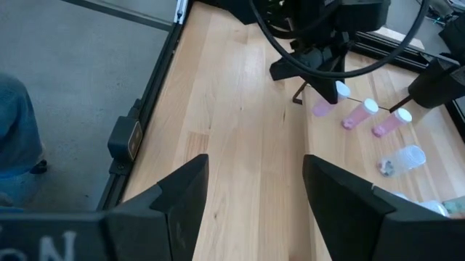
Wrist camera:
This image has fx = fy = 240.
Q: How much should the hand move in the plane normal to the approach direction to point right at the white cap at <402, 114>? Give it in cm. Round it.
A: 28 cm right and 6 cm down
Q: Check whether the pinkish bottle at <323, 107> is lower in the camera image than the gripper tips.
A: no
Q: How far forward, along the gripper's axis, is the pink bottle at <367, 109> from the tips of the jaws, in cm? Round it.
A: 28 cm
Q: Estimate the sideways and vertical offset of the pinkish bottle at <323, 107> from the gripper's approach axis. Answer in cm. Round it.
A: 15 cm right and 5 cm down
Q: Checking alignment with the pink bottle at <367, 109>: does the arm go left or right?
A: right
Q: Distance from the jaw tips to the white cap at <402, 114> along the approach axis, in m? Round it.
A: 0.29 m
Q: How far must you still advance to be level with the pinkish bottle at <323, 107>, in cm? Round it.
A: 31 cm
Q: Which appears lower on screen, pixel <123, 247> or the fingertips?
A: pixel <123, 247>
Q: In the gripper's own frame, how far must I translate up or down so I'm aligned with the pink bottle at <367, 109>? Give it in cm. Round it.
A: 5 cm down
